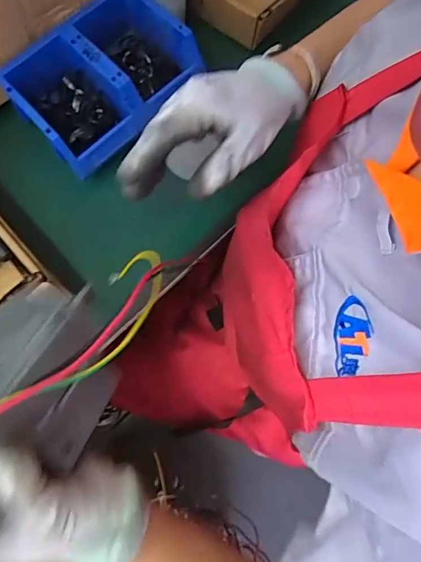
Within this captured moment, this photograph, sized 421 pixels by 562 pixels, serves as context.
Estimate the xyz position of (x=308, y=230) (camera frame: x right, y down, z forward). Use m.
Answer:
(0.064, -0.035, 0.302)

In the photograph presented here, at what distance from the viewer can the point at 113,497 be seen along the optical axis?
10.45 inches

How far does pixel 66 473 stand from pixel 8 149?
440 mm

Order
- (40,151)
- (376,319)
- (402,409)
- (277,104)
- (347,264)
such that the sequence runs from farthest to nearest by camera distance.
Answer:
(40,151) → (277,104) → (347,264) → (376,319) → (402,409)

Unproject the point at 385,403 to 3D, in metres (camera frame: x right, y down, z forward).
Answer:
(0.081, 0.056, 0.220)

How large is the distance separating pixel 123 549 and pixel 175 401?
1.307 ft

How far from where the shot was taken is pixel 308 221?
0.31m

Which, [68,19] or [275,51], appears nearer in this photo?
[275,51]

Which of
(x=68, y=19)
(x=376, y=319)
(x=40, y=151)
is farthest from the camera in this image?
(x=40, y=151)

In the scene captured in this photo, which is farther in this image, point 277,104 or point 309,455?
point 277,104

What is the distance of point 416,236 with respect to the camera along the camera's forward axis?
8.27 inches

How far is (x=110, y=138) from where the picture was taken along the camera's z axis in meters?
0.50

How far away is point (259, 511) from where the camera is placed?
0.76 metres

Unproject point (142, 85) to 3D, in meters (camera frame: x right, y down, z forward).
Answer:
(-0.091, -0.259, 0.557)

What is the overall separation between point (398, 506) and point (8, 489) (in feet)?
0.56

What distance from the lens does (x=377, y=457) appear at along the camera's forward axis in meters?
0.22

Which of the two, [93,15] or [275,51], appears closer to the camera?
[275,51]

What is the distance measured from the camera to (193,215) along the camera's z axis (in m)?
0.54

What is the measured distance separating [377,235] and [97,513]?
222mm

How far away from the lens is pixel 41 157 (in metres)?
0.55

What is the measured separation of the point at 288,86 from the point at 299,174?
0.07 metres

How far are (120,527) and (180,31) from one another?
506 mm

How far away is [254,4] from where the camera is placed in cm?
58.7
